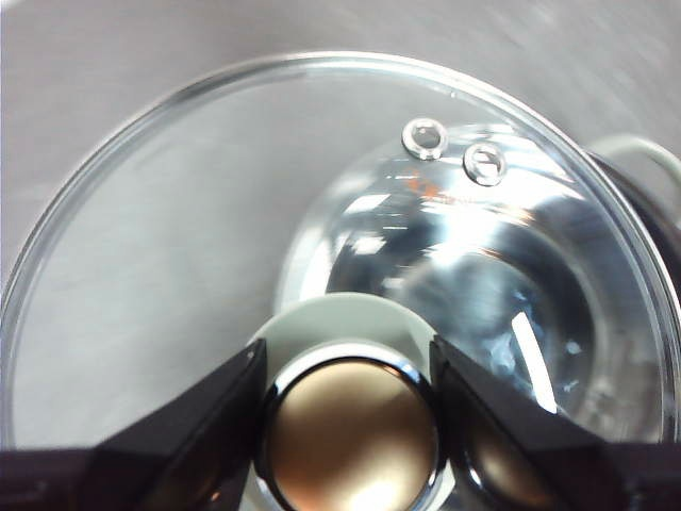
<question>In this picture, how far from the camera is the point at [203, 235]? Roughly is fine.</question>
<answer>Around 44 cm</answer>
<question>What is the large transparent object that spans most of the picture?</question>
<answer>It is a glass lid with a metal rim.</answer>
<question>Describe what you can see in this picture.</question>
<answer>A dark gripper is around the knob of a clear glass lid with a metal rim, with a shiny metal pot or bowl partly visible beneath it on a grey surface.</answer>
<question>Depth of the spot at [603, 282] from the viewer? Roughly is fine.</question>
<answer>Around 18 cm</answer>
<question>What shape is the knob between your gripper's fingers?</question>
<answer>Round</answer>
